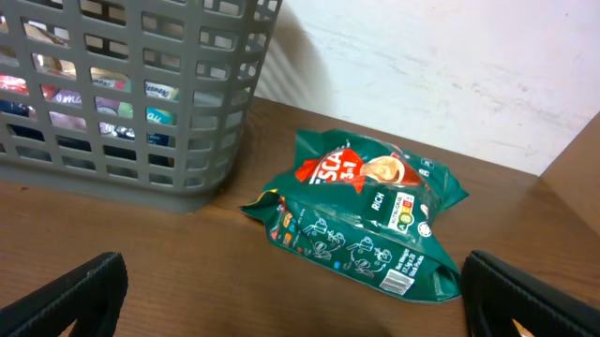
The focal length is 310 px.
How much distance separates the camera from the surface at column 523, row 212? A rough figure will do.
521 millimetres

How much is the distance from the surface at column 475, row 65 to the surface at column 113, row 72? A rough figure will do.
578 millimetres

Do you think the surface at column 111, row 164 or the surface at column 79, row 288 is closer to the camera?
the surface at column 79, row 288

